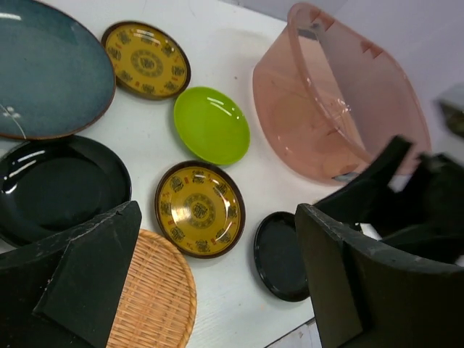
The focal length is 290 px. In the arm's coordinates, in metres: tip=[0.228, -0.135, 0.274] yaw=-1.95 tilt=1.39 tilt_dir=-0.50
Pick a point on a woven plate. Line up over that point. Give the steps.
Woven plate: pixel (156, 308)
Going straight down, the gripper lands at: (108, 270)
Error right in the image: about 0.064 m
Error up in the image: about -0.040 m
Image right, in the arm's axes = (cos(yaw), sin(yaw)) = (cos(-1.95), sin(-1.95)) = (-0.370, -0.929)
Image up, in the arm's axes = (-sin(yaw), cos(yaw)) = (0.929, -0.370)
Move = error right * image right + error up * image up = 0.064 * (-0.370, -0.929) + (-0.040) * (0.929, -0.370) = (-0.061, -0.045) m
Goal = tip + move = (0.228, -0.135) + (-0.061, -0.045) = (0.167, -0.180) m
Length of the move = sqrt((-0.061)^2 + (-0.045)^2) = 0.076 m
Already lined up (within 0.02 m)? 0.076 >= 0.02, so no
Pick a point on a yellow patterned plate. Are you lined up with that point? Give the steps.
Yellow patterned plate: pixel (199, 201)
Going straight down, the gripper lands at: (108, 270)
Error right in the image: about 0.114 m
Error up in the image: about 0.113 m
Image right, in the arm's axes = (cos(yaw), sin(yaw)) = (cos(-1.95), sin(-1.95)) = (-0.370, -0.929)
Image up, in the arm's axes = (-sin(yaw), cos(yaw)) = (0.929, -0.370)
Move = error right * image right + error up * image up = 0.114 * (-0.370, -0.929) + 0.113 * (0.929, -0.370) = (0.063, -0.148) m
Goal = tip + move = (0.228, -0.135) + (0.063, -0.148) = (0.291, -0.283) m
Length of the move = sqrt(0.063^2 + (-0.148)^2) = 0.161 m
Lined up (within 0.02 m)? 0.161 >= 0.02, so no
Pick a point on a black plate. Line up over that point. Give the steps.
Black plate: pixel (279, 262)
Going straight down, the gripper lands at: (108, 270)
Error right in the image: about 0.270 m
Error up in the image: about 0.035 m
Image right, in the arm's axes = (cos(yaw), sin(yaw)) = (cos(-1.95), sin(-1.95)) = (-0.370, -0.929)
Image up, in the arm's axes = (-sin(yaw), cos(yaw)) = (0.929, -0.370)
Move = error right * image right + error up * image up = 0.270 * (-0.370, -0.929) + 0.035 * (0.929, -0.370) = (-0.067, -0.264) m
Goal = tip + move = (0.228, -0.135) + (-0.067, -0.264) = (0.161, -0.399) m
Length of the move = sqrt((-0.067)^2 + (-0.264)^2) = 0.272 m
Already lined up (within 0.02 m)? 0.272 >= 0.02, so no
